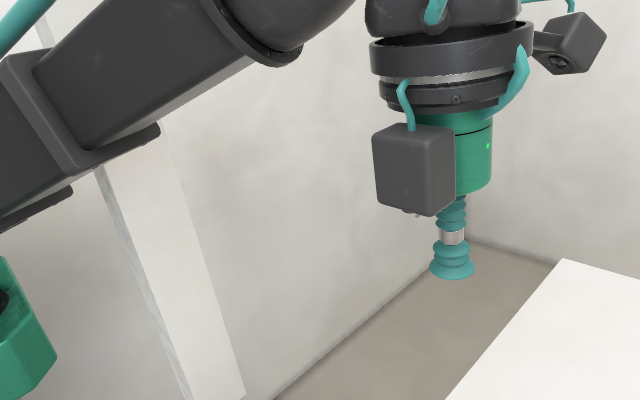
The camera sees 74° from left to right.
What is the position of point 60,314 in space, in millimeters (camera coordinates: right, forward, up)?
(-610, 998, -269)

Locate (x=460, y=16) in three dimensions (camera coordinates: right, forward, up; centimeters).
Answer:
(5.2, 15.7, 6.8)

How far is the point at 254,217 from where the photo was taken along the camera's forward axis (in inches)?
52.22

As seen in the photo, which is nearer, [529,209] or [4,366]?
[4,366]

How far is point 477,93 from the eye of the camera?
17.0cm

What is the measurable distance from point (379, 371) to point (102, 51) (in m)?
1.592

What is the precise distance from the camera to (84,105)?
0.256 metres

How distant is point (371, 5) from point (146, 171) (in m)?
0.414

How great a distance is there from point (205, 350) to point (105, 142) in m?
0.439

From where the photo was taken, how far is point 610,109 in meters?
1.603

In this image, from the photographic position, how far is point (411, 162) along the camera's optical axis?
0.591 ft

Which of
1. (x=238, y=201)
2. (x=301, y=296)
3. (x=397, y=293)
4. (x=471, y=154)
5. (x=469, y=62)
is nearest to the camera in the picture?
(x=469, y=62)

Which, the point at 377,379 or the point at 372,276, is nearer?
the point at 377,379

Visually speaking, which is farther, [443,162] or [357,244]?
[357,244]

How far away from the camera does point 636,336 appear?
69.1 centimetres

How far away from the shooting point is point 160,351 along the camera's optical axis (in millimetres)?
1201

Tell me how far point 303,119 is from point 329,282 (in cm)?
64.3

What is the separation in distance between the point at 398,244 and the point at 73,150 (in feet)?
5.690

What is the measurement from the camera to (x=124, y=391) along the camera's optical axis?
1.152m

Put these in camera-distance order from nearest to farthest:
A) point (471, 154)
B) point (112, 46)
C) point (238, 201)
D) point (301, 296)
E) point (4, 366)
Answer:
point (471, 154) < point (112, 46) < point (4, 366) < point (238, 201) < point (301, 296)

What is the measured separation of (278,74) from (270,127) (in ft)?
0.521

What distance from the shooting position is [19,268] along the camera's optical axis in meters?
0.921

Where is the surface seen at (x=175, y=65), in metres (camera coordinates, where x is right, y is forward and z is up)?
(-0.074, 0.218, 0.069)
